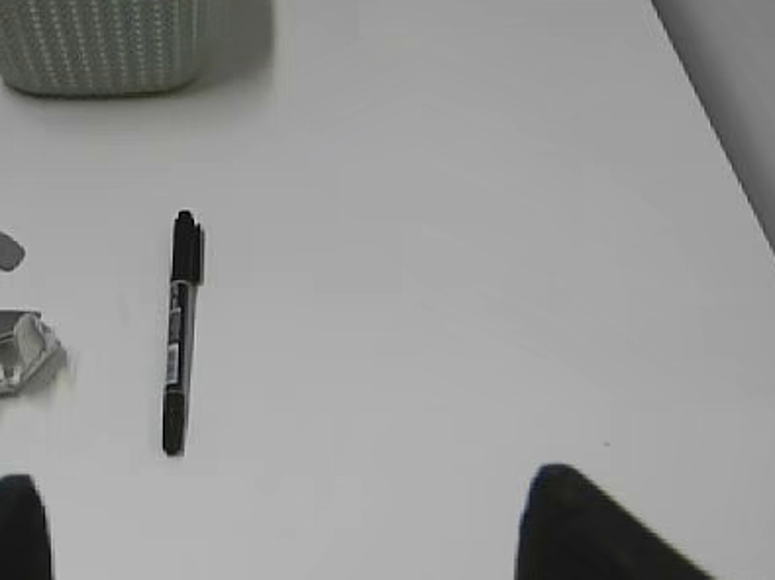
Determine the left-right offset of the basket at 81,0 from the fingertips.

left 9.7 cm

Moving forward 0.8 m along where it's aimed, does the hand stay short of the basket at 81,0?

no

